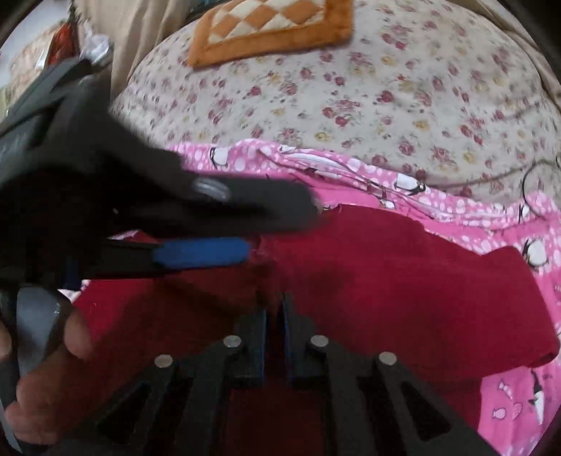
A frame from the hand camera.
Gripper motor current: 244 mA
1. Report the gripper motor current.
244 mA
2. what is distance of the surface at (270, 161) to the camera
approx. 13.9 inches
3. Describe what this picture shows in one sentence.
A hand-held black gripper is over a dark red garment spread on a pink patterned cloth, with floral fabric behind it.
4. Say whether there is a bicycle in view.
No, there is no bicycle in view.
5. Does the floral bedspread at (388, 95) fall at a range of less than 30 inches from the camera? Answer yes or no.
yes
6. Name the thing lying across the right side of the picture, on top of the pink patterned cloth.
It is a dark red piece of clothing.
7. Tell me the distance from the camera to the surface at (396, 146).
approx. 11.7 inches
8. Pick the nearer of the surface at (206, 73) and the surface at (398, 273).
the surface at (398, 273)
